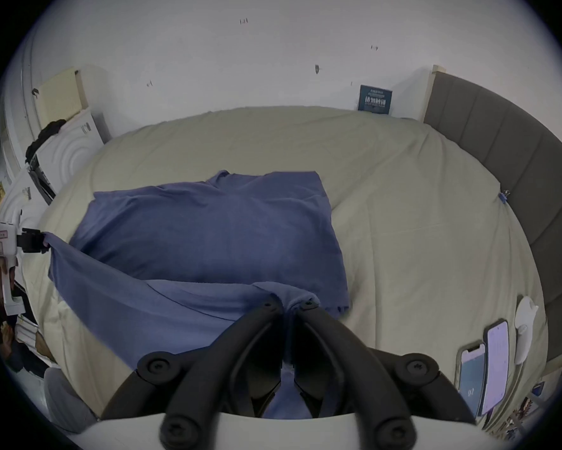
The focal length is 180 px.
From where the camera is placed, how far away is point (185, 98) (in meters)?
0.763

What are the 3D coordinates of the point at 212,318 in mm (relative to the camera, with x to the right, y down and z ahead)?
(-71, 96, 164)

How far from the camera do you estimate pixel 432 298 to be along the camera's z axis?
0.563ft

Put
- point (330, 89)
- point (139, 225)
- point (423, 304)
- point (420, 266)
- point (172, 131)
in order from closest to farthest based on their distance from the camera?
1. point (423, 304)
2. point (420, 266)
3. point (139, 225)
4. point (172, 131)
5. point (330, 89)

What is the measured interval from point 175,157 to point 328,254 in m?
0.487

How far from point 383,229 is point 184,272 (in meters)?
0.294

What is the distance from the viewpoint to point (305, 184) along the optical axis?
0.918 feet

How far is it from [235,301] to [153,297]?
0.399ft

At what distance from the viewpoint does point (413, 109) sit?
660 mm

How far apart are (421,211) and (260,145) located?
39.1cm

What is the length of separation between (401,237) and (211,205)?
0.305 meters

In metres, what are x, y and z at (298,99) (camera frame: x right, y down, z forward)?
(0.081, -0.627, 0.756)

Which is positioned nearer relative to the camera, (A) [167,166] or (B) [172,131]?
(A) [167,166]

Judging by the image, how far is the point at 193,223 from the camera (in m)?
0.270

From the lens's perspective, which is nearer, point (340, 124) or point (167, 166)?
point (167, 166)

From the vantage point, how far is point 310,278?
19.9 centimetres

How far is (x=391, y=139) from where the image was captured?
17.03 inches

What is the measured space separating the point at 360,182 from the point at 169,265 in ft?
1.145

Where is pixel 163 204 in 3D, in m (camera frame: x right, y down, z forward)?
(-0.226, -0.036, 0.300)

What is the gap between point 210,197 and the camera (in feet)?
0.961

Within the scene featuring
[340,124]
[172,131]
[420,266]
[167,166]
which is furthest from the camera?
[172,131]

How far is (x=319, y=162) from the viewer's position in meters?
0.361

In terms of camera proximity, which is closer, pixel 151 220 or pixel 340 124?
pixel 151 220
